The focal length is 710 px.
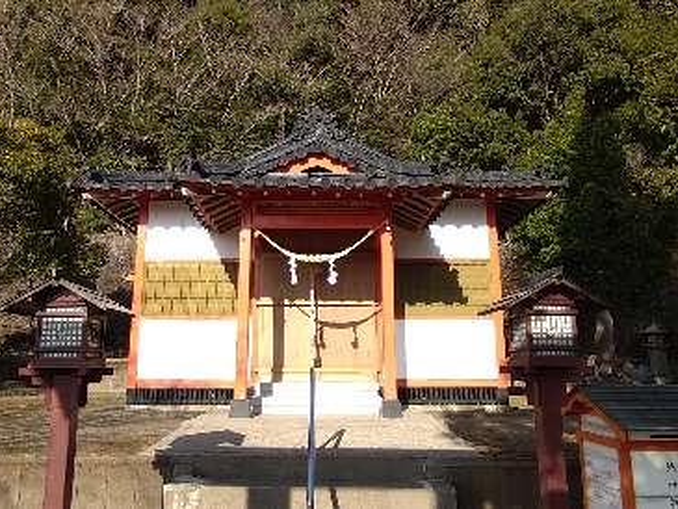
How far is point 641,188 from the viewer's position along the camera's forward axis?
26.7 metres

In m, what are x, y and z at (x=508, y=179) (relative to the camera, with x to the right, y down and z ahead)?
(3.36, -1.50, 14.19)

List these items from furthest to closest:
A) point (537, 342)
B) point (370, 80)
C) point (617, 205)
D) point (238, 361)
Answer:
point (370, 80) → point (617, 205) → point (238, 361) → point (537, 342)

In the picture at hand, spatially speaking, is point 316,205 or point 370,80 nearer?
point 316,205

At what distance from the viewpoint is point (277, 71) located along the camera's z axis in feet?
105

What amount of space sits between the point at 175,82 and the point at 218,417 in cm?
2197

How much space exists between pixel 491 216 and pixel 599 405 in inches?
340

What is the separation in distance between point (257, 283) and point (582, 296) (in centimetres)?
792

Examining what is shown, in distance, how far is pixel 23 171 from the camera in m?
20.0

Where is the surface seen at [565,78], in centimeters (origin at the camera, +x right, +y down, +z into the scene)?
(981, -761, 3090)

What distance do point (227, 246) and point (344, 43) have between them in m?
24.5

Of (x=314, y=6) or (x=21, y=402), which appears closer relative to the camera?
(x=21, y=402)

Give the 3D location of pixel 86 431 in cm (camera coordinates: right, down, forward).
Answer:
(-393, 276, 1092)

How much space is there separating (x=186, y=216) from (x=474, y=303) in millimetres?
6184

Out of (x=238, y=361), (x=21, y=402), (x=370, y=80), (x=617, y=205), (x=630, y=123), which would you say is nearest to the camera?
(x=238, y=361)

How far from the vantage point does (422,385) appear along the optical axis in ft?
46.3

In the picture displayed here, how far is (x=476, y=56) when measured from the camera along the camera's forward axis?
3303cm

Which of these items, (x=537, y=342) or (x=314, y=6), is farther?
(x=314, y=6)

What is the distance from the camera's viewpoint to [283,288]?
575 inches

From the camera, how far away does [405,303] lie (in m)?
14.4

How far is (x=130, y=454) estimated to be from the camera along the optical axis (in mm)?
8710

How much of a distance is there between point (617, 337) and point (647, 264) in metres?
2.12

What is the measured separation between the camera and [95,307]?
7.21m
